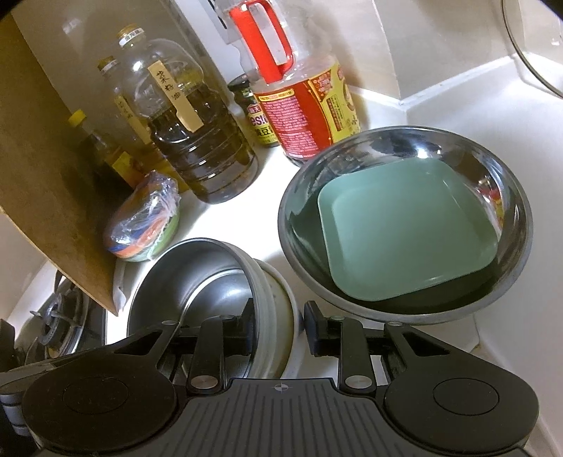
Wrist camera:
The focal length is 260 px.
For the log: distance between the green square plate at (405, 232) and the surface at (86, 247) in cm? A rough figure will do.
41 cm
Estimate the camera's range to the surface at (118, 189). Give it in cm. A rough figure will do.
45 cm
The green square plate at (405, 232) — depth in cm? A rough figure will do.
20 cm
